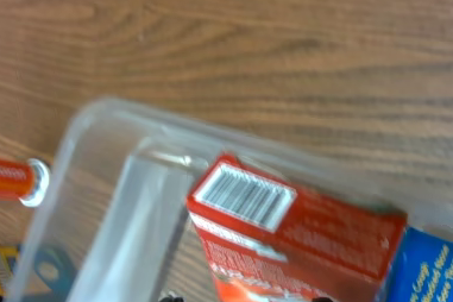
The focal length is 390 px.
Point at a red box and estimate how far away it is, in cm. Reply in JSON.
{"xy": [297, 246], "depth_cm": 14.0}
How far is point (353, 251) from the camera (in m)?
0.14
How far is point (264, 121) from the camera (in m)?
0.23
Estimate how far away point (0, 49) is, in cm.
34.0
